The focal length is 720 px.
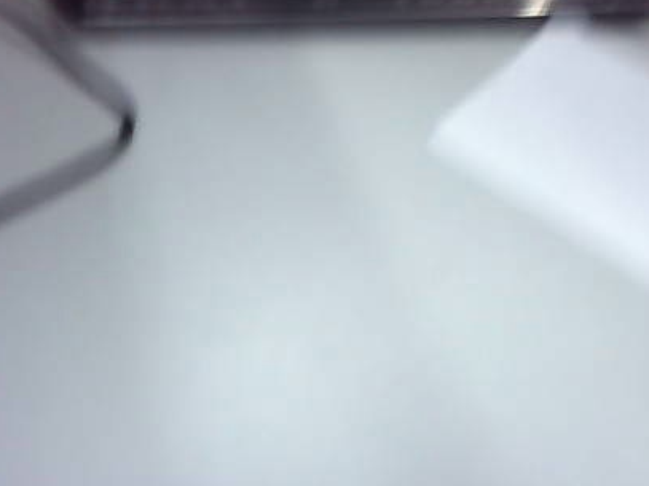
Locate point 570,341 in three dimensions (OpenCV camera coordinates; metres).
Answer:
(0.097, 0.039, 0.286)

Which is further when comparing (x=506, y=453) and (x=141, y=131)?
(x=141, y=131)

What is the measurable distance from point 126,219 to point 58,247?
2.8cm

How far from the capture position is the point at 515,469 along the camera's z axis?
237mm

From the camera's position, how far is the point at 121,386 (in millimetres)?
220

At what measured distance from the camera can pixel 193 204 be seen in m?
0.282

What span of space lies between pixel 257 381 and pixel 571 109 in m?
0.274

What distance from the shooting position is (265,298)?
0.259m

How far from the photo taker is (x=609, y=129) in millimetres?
413

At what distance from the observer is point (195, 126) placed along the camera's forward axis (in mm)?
315

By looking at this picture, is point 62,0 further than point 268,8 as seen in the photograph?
No

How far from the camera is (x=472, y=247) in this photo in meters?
0.309

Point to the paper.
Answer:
(648, 187)

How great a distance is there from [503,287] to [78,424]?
17.3 cm

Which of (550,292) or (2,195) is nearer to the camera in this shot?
(2,195)

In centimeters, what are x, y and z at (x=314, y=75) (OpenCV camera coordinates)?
(-0.5, -8.5, 36.9)

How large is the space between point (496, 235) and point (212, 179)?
0.413 ft

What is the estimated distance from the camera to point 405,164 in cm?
33.8
